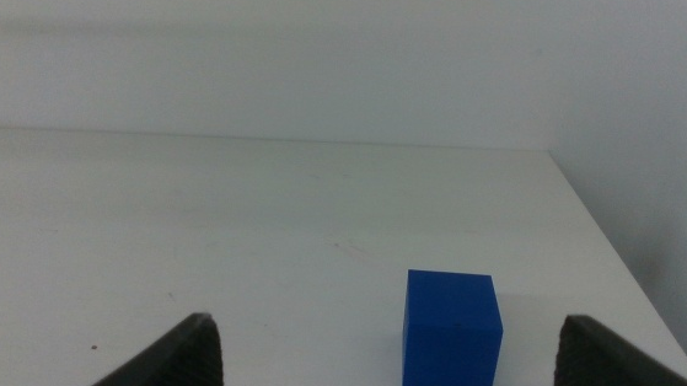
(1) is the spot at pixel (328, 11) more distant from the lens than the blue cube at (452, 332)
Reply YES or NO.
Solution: YES
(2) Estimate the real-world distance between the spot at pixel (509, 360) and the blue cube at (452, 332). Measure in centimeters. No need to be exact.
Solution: 7 cm
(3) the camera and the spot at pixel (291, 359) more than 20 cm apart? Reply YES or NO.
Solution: YES
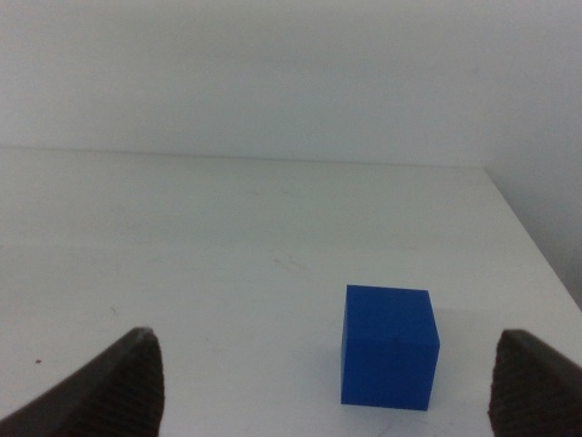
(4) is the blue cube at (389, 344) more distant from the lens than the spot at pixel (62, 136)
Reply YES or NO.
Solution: NO
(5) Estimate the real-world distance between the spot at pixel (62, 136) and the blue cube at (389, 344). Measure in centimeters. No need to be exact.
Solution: 51 cm
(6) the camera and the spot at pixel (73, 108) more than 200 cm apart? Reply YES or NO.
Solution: NO
